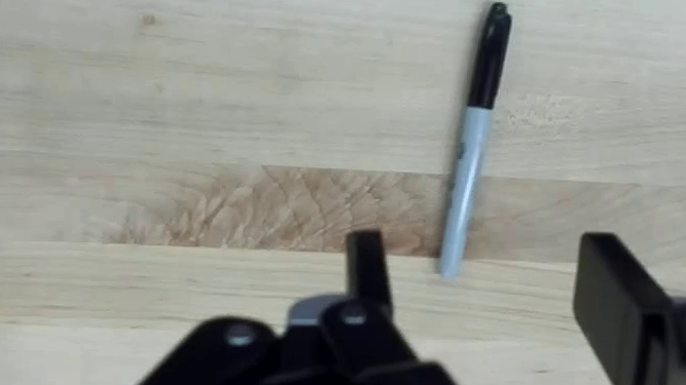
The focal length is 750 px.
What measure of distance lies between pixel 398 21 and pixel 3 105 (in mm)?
191

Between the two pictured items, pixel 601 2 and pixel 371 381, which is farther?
pixel 601 2

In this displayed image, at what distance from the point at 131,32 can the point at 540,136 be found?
0.20 m

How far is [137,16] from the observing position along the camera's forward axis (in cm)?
35.6

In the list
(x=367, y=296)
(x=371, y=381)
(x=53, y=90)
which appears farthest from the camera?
(x=53, y=90)

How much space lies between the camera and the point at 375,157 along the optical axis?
371 mm

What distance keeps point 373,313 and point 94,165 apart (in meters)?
0.27

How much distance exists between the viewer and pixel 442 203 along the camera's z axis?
376mm

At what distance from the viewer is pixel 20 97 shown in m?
0.36

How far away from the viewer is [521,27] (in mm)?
368

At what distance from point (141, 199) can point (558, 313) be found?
0.715 ft

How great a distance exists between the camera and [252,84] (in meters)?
0.36

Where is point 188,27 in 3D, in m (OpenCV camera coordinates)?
(-0.073, -0.078, 0.358)

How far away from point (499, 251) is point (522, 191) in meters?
0.03

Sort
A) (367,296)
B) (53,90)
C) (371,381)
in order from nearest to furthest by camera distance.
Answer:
(371,381)
(367,296)
(53,90)

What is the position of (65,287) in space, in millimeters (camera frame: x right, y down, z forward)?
(-136, 47, 369)

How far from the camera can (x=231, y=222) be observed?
1.215ft

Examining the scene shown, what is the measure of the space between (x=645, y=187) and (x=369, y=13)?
16.4cm

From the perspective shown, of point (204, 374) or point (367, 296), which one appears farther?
point (367, 296)

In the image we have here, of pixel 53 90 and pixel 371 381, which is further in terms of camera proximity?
pixel 53 90

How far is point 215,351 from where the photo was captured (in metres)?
0.11

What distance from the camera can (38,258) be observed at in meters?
0.37

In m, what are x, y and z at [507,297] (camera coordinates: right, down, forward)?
(0.084, 0.054, 0.384)
